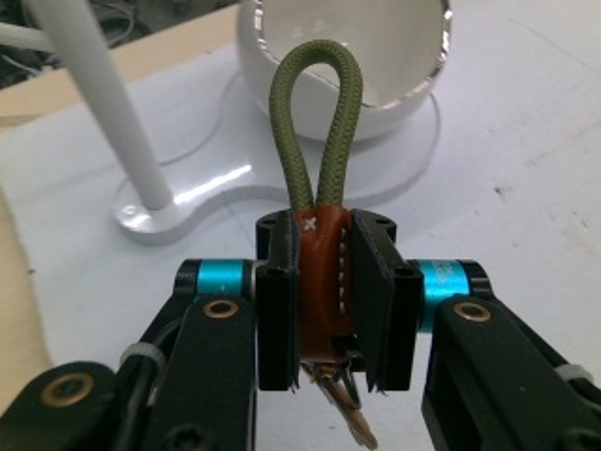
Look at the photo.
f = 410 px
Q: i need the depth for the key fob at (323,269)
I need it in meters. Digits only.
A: 0.10
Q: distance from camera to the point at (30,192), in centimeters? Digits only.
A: 29
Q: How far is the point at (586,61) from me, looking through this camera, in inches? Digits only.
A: 15
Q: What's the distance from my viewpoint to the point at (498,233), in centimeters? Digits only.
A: 28
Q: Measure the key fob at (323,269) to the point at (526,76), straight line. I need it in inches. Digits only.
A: 14
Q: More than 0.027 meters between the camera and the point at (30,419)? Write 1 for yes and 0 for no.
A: 1
